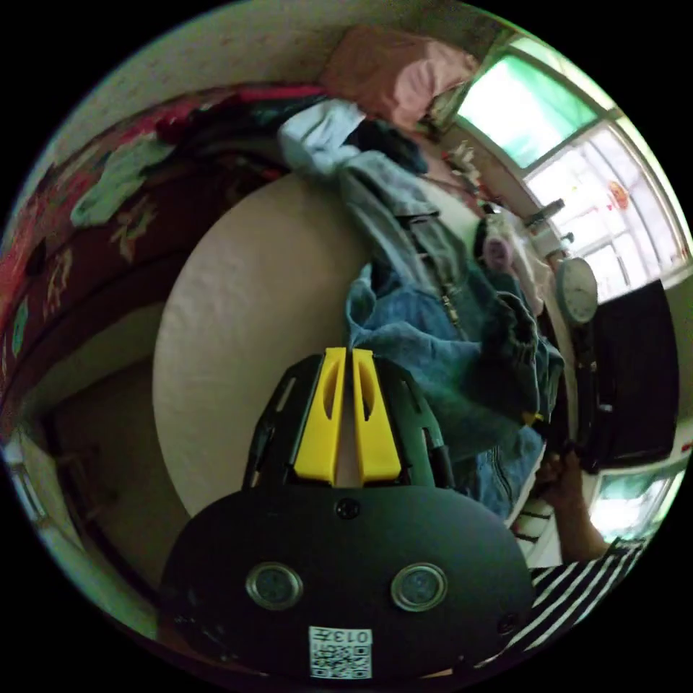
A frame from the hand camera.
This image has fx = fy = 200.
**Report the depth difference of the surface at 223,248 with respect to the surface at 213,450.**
around 1.7 inches

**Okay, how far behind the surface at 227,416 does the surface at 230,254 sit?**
around 1.3 inches

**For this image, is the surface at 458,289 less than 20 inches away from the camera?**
yes

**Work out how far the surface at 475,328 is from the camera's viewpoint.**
around 11.9 inches

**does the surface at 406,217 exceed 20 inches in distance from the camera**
no

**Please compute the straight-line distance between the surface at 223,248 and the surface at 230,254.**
around 0.6 inches

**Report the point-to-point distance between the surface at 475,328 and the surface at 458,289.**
around 2.9 inches

